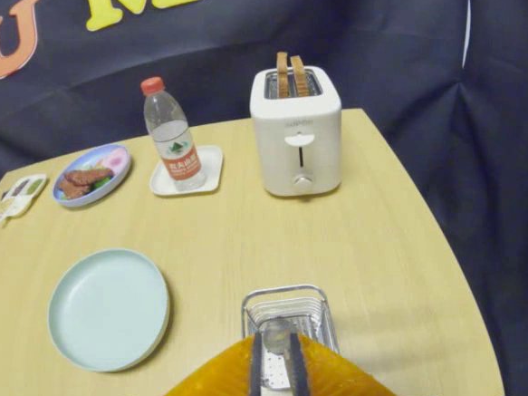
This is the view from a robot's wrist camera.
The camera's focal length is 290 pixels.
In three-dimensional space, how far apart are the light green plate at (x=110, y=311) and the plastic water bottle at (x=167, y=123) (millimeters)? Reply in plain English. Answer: They're about 317 mm apart.
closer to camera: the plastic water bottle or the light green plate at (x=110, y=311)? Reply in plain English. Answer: It's the light green plate.
